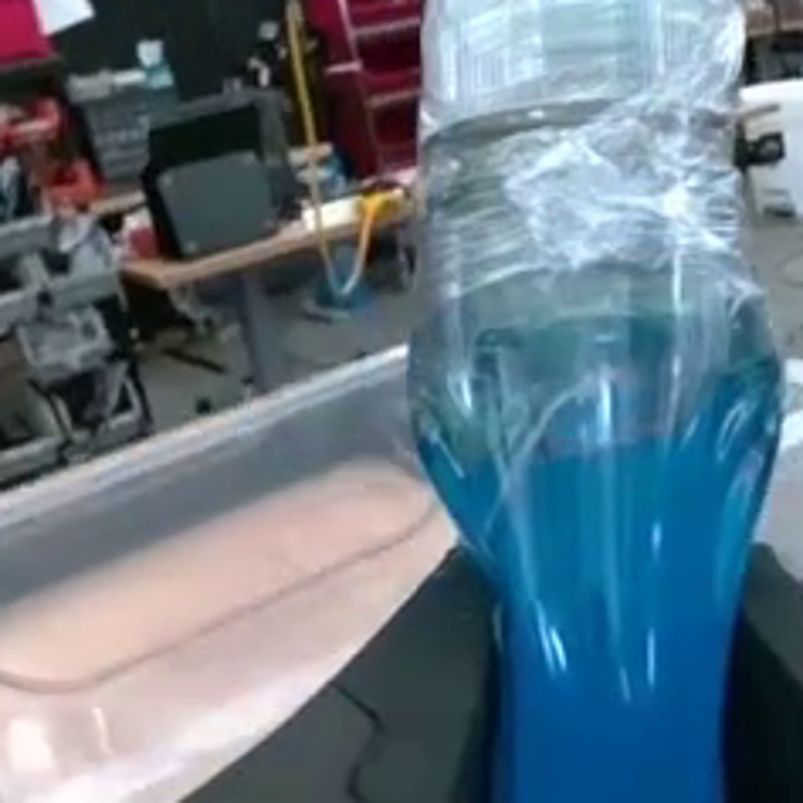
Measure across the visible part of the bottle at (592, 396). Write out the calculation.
Actual size ≈ 3.3 cm
Endpoints: (408, 396), (780, 396)
Size in pixels = 780 − 408 = 372 px
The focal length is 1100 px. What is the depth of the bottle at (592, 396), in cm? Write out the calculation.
Depth = focal length × actual size / size in pixels = 1100 × 3.3 / 372 = 9.8 cm
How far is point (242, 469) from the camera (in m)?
0.378
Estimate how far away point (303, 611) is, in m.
0.395
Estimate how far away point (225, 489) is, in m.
0.375
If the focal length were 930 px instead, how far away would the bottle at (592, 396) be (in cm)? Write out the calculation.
Depth = focal length × actual size / size in pixels = 930 × 3.3 / 372 = 8.2 cm
